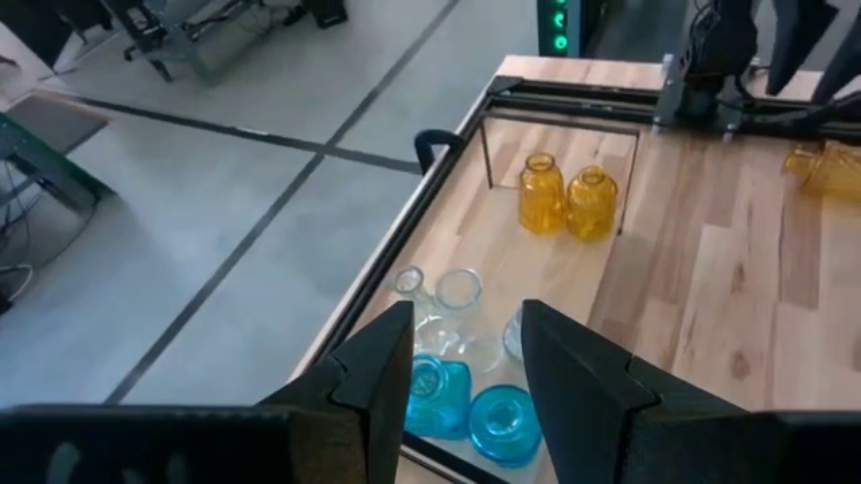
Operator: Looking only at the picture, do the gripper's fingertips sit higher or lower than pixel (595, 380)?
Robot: Higher.
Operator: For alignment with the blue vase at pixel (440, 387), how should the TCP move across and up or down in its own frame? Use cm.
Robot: Left 0.4 cm / down 20.2 cm.
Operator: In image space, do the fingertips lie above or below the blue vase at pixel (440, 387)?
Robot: Above.
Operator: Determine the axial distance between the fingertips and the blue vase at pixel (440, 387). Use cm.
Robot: 23.2 cm.
